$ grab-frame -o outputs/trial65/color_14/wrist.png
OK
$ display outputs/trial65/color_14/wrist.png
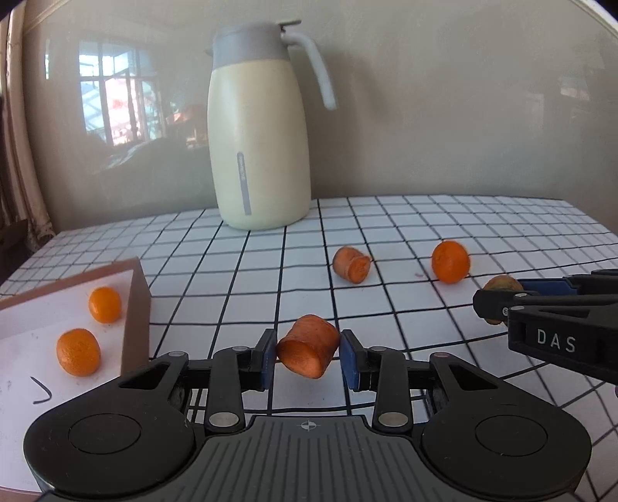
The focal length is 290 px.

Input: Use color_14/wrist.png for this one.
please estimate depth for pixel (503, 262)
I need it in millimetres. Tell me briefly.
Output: Pixel (503, 262) sits 276 millimeters from the camera.
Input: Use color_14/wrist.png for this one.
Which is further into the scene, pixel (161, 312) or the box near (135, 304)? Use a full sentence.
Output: Of the pair pixel (161, 312) and the box near (135, 304), the one farther out is pixel (161, 312).
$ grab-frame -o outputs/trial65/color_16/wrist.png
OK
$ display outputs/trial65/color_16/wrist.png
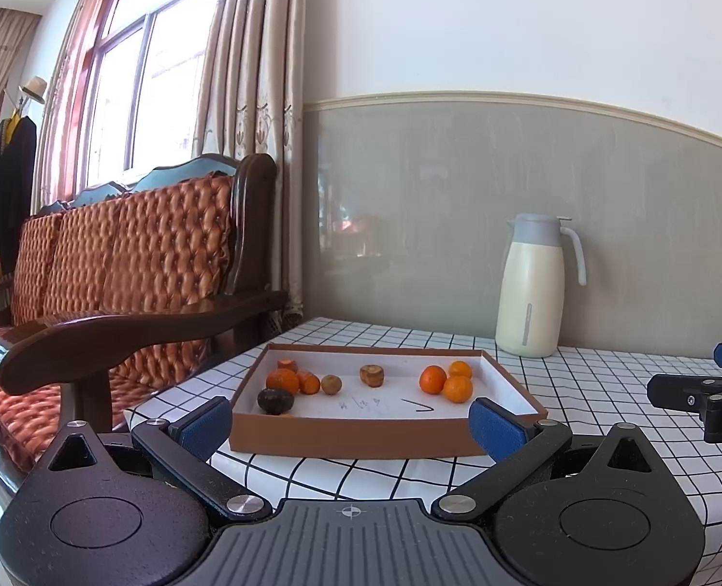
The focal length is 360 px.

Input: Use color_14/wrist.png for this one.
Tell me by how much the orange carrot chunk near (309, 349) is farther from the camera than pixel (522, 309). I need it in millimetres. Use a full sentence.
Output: From the camera, the orange carrot chunk near (309, 349) is more distant than pixel (522, 309) by 32 millimeters.
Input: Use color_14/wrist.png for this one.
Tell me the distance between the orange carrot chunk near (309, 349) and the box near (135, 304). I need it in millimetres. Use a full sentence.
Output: The distance from the orange carrot chunk near (309, 349) to the box near (135, 304) is 152 millimeters.
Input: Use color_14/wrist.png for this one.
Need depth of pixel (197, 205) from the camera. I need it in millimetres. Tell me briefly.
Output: The distance between the lens and pixel (197, 205) is 499 millimeters.
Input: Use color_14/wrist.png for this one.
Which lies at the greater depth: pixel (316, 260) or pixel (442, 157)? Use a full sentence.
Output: Of the two, pixel (316, 260) and pixel (442, 157), the farther is pixel (442, 157).
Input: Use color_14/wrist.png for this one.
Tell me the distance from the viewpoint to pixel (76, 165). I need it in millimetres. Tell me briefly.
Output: Pixel (76, 165) lies at roughly 436 millimeters from the camera.
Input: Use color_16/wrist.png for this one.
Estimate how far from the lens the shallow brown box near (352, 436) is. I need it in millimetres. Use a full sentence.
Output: Measured from the camera, the shallow brown box near (352, 436) is 327 millimeters away.
